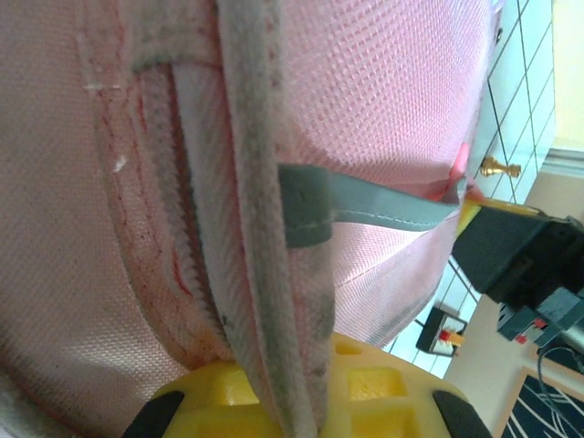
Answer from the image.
Relative to the camera, is pixel (550, 53) nearer than pixel (558, 224)? True or false?
Answer: false
Depth comparison between pixel (561, 187) and pixel (505, 136): which is farther?
Answer: pixel (561, 187)
Need depth of pixel (564, 141) from the camera.
Answer: approximately 758 millimeters
Say how much deeper pixel (484, 409) sits than pixel (514, 310).
Answer: approximately 474 millimeters
